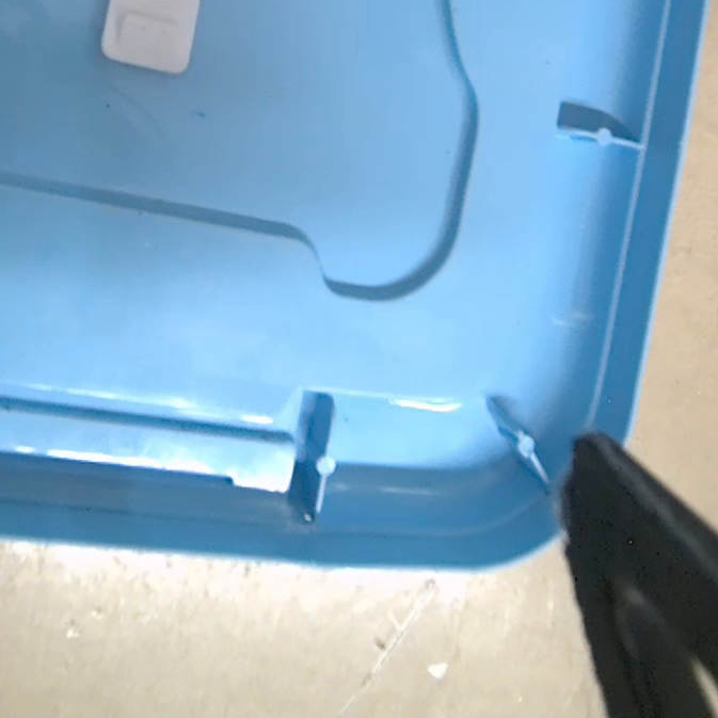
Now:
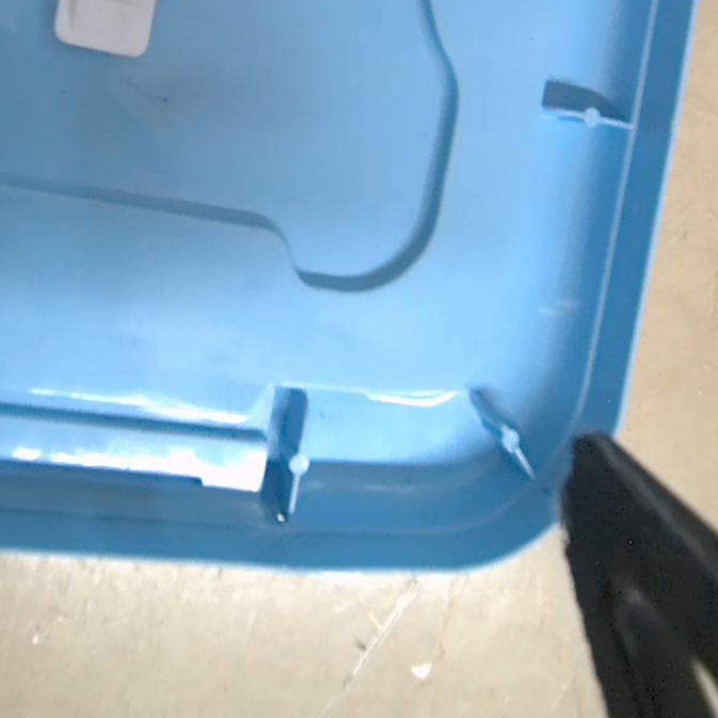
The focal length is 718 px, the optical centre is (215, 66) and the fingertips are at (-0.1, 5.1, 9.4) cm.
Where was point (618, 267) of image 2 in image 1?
[628, 280]
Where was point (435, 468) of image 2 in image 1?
[453, 472]
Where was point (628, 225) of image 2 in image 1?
[638, 241]
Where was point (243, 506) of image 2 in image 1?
[272, 505]
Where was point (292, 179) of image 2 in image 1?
[320, 191]
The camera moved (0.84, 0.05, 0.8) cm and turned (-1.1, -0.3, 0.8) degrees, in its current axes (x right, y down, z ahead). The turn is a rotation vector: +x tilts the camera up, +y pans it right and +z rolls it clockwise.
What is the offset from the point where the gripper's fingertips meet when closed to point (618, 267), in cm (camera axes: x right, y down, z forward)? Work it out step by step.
Match in image 1: (628, 280)
Lens distortion: small
Without the rotation = (628, 280) rotated by (1.1, 0.3, -0.8) degrees = (634, 260)
Parallax in x = 634 - 618 = 16 px
Pixels from centre = 634 - 215 = 419 px
Depth = (focal length * move right - pixels from centre * move ahead) / parallax = (718 * 0.84 - 419 * 0.8) / 16 = (603.12 - 335.2) / 16 = 267.92 / 16 = 16.7 cm
Right of the camera: about 9.4 cm
Down from the camera: about 4.4 cm
From the fingertips = (right, down, depth) - fingertips = (9.4, 4.4, 16.7) - (-0.1, 5.1, 9.4) = (9.5, -0.7, 7.3) cm
Would closing now pinch that exact spot? no
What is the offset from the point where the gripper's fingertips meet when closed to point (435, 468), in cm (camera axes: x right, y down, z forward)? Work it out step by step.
Match in image 1: (453, 472)
Lens distortion: small
Without the rotation = (453, 472) rotated by (1.1, 0.3, -0.8) degrees = (460, 451)
Parallax in x = 460 - 435 = 25 px
Pixels from centre = 460 - 215 = 245 px
Depth = (focal length * move right - pixels from centre * move ahead) / parallax = (718 * 0.84 - 245 * 0.8) / 25 = (603.12 - 196) / 25 = 407.12 / 25 = 16.3 cm
Right of the camera: about 5.0 cm
Down from the camera: about 8.6 cm
From the fingertips = (right, down, depth) - fingertips = (5.0, 8.6, 16.3) - (-0.1, 5.1, 9.4) = (5.1, 3.5, 6.9) cm
Would closing now pinch that exact spot? no
